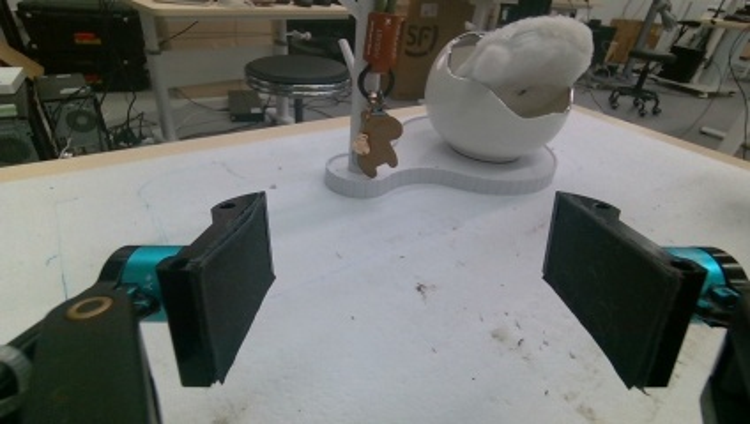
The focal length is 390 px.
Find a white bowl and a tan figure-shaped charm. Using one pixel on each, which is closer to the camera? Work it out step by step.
White bowl: at (492, 131), depth ≈ 33.3 cm
Tan figure-shaped charm: at (381, 131), depth ≈ 29.8 cm
Compare the depths: 29.8 < 33.3
Closer: tan figure-shaped charm
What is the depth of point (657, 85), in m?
3.672
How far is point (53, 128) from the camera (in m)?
1.283
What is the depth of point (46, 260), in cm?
22.5
